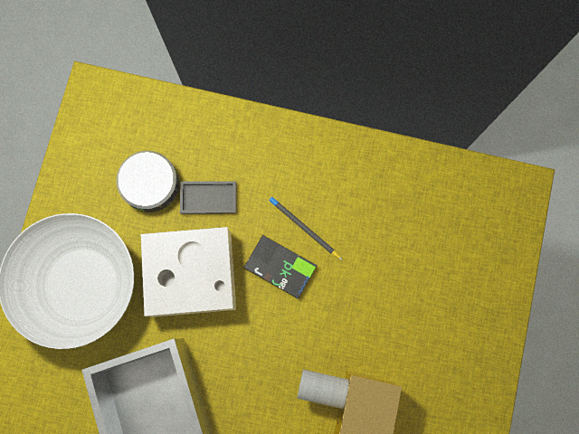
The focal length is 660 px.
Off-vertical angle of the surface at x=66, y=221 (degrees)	23
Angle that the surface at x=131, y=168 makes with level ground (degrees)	0
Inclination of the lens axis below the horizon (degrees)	80
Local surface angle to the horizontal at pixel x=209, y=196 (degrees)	0
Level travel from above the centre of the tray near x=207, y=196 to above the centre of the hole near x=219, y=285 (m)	0.133
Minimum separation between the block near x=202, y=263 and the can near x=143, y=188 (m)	0.039
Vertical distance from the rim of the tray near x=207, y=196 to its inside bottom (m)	0.008
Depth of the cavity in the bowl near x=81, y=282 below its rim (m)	0.067
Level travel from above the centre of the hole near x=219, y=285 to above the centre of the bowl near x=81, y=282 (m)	0.200
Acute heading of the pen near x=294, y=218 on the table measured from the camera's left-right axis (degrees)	41
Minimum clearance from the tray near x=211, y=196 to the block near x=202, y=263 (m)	0.028
